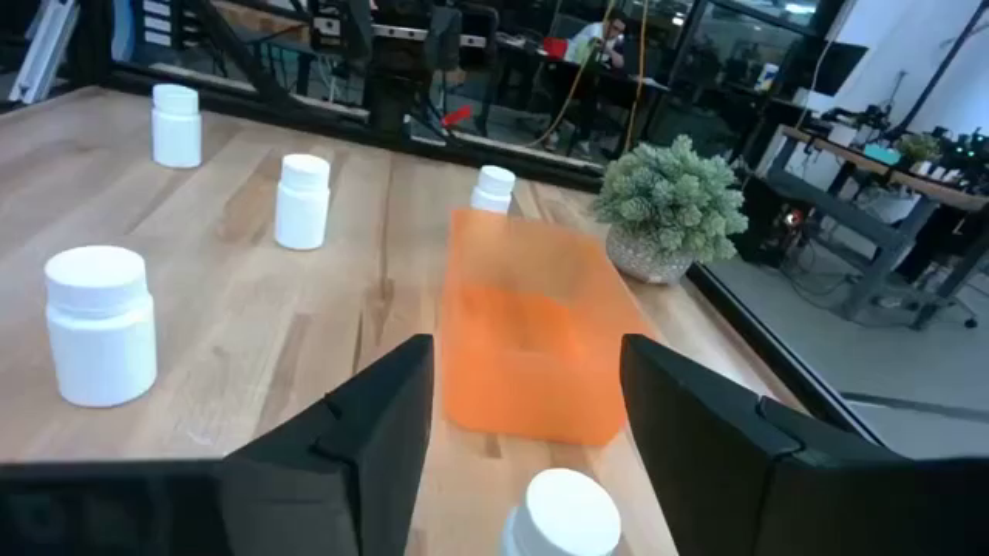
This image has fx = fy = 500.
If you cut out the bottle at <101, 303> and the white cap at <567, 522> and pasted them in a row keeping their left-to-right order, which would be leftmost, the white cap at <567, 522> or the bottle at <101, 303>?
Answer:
the bottle
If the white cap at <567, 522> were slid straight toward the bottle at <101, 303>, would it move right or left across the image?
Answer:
left
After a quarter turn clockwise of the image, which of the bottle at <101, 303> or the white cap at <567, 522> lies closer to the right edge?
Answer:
the bottle
